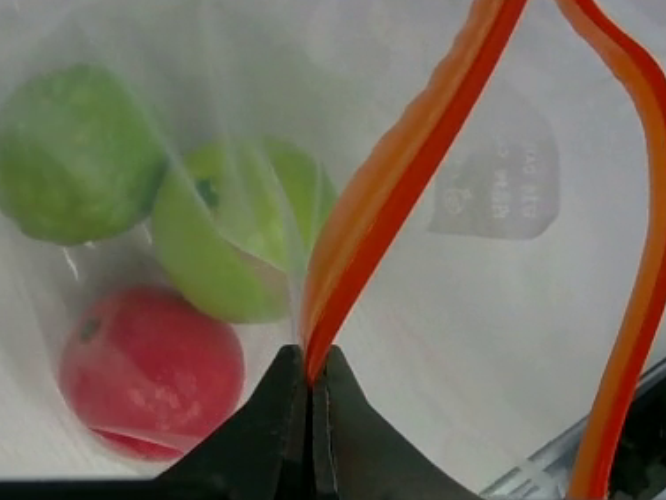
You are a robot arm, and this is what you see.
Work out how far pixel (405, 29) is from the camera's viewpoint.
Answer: Pixel (405, 29) sits about 39.6 centimeters away.
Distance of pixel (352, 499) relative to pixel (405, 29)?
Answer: It's about 35.9 centimeters.
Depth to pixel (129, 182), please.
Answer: About 32.8 centimeters.
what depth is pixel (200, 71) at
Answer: Looks like 35.1 centimeters.
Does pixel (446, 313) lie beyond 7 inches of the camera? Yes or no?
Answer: yes
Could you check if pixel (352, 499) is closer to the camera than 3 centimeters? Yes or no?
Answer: no
